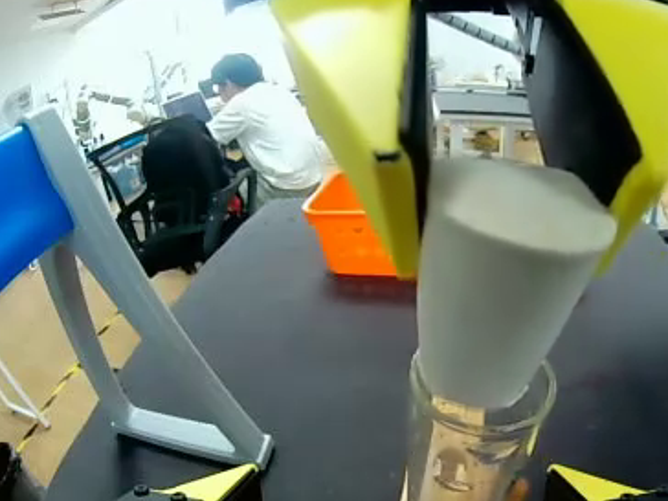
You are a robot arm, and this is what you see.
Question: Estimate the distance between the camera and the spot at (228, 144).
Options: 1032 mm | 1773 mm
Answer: 1773 mm

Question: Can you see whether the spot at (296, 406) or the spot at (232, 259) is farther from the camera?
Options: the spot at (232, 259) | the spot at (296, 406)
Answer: the spot at (232, 259)

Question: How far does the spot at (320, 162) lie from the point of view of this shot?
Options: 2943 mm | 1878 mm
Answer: 1878 mm

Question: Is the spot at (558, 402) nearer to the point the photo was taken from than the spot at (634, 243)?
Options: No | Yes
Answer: Yes

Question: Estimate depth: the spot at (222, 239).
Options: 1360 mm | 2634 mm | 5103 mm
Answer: 1360 mm

